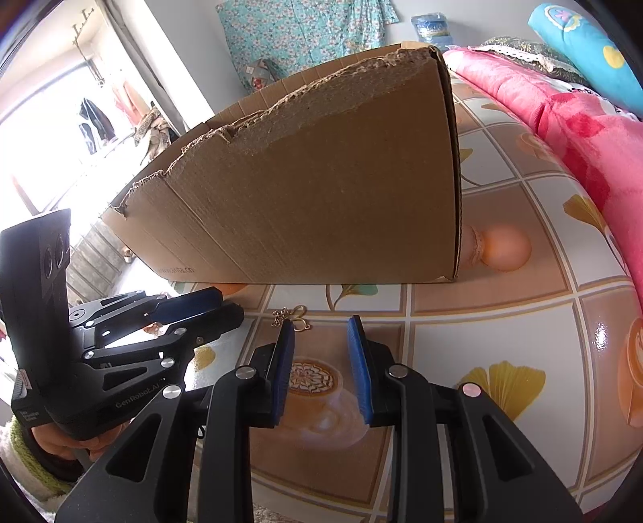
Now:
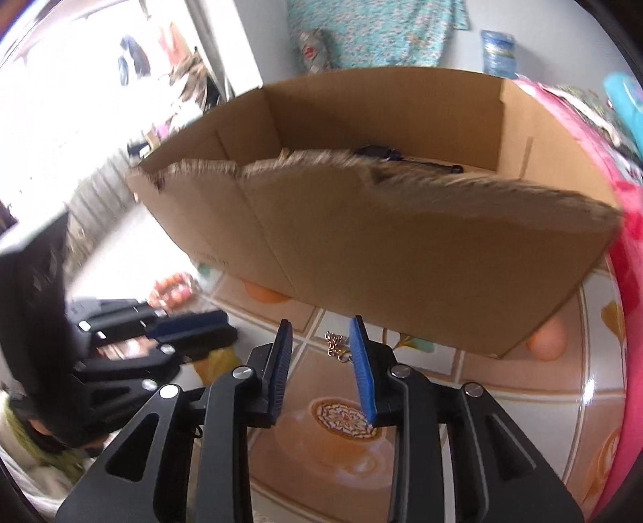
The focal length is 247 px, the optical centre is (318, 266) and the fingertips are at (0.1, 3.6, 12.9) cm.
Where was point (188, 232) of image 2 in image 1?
[157, 250]
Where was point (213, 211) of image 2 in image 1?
[163, 216]
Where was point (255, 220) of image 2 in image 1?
[189, 211]
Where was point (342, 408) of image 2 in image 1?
[296, 366]
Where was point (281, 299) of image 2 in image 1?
[239, 288]
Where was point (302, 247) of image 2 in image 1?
[224, 220]
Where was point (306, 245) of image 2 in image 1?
[225, 216]
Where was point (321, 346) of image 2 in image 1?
[272, 315]
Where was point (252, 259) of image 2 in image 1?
[204, 253]
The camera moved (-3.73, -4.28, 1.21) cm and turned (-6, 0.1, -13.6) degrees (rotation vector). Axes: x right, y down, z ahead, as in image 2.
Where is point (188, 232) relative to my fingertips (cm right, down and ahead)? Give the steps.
Match in image 1: (157, 250)
Lens distortion: too large to triangulate
Depth by eye ~ 17.9 cm
Right of the camera ~ -10.6 cm
Down from the camera ~ -2.7 cm
Offset = (right, down, depth) - fingertips = (-10.6, -2.7, 17.9) - (0.1, 3.6, 12.9) = (-10.7, -6.3, 5.0) cm
Between the fingers? no
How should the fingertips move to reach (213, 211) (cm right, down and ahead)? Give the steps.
Match in image 1: (163, 216)
Lens distortion: too large to triangulate
Depth by eye ~ 12.7 cm
Right of the camera ~ -5.8 cm
Down from the camera ~ -3.0 cm
Offset = (right, down, depth) - fingertips = (-5.8, -3.0, 12.7) - (0.1, 3.6, 12.9) = (-5.9, -6.6, -0.2) cm
Between the fingers? no
